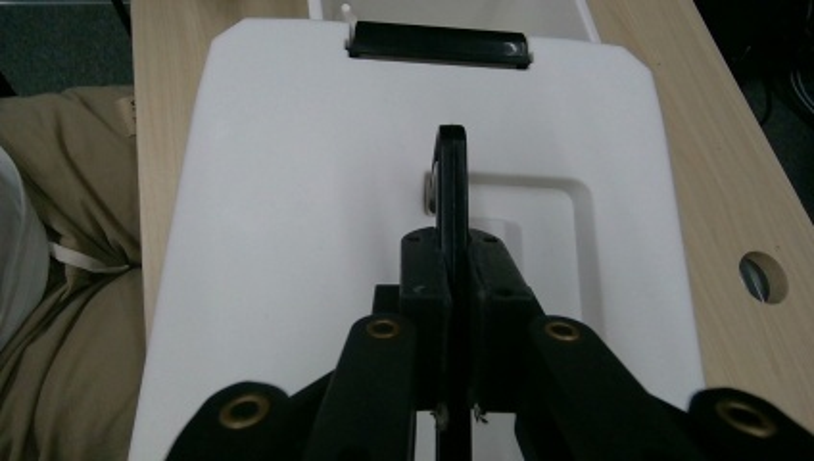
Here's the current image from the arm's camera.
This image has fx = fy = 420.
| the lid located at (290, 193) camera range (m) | 0.133 |
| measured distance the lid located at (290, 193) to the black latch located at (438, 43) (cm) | 8.2 |
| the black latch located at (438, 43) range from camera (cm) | 15.9 |
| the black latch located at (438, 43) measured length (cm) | 6.8 |
